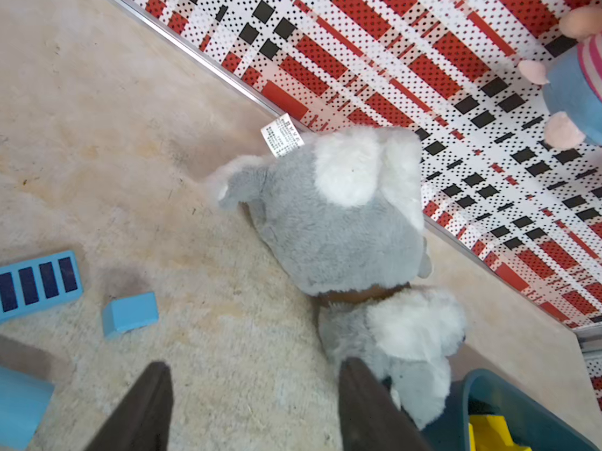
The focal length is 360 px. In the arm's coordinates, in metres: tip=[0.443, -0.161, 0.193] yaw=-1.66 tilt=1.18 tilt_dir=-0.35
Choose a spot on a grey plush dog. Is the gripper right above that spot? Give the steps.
Grey plush dog: pixel (340, 210)
Where the gripper would land: (93, 423)
Error right in the picture ≈ 0.128 m
Error up in the picture ≈ 0.129 m
Picture right, in the arm's axes = (cos(yaw), sin(yaw)) = (cos(-1.66), sin(-1.66)) = (-0.089, -0.996)
Picture up, in the arm's axes = (-sin(yaw), cos(yaw)) = (0.996, -0.089)
Move = error right * picture right + error up * picture up = 0.128 * (-0.089, -0.996) + 0.129 * (0.996, -0.089) = (0.117, -0.139) m
New position = tip + move = (0.443, -0.161) + (0.117, -0.139) = (0.560, -0.300) m
Distance to move = sqrt(0.117^2 + (-0.139)^2) = 0.182 m
Lined up (within 0.02 m)? 0.182 >= 0.02, so no
